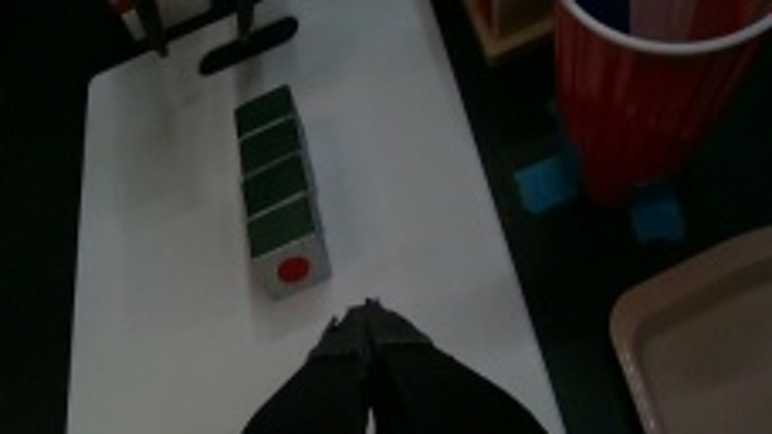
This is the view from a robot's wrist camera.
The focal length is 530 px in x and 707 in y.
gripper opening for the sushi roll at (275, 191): 3.8 centimeters.
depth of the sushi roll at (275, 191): 28.5 centimeters.
